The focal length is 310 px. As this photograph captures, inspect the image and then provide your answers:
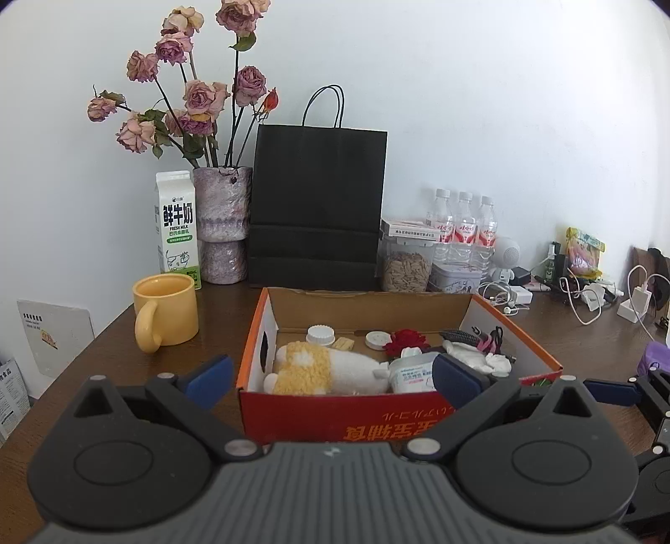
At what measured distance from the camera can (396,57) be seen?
58.7 cm

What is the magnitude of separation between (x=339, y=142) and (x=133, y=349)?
0.501 metres

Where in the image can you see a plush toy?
(321, 368)

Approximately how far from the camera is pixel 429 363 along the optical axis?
1.026 feet

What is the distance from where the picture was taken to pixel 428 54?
58.5 cm

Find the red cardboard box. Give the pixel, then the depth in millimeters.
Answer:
(335,412), 235 millimeters

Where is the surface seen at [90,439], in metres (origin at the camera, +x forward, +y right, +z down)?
(0.048, -0.056, 0.037)

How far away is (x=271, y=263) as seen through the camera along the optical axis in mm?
617

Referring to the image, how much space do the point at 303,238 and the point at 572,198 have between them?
2.646 feet

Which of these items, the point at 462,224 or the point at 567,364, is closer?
the point at 567,364

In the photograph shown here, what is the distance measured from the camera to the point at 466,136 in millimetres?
657

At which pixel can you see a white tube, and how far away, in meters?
(413, 374), 0.300 meters

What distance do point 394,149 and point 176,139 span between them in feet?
1.589

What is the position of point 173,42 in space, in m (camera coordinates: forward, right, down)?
(0.328, -0.245, -0.363)

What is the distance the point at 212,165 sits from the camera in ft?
1.805

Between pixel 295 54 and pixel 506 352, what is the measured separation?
71.9cm

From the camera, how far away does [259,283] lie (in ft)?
2.054

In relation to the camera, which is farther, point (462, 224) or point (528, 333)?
point (462, 224)

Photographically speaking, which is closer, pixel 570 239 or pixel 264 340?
pixel 264 340

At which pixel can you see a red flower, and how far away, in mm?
[404, 341], 393 mm

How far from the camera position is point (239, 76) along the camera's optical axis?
1.406 feet
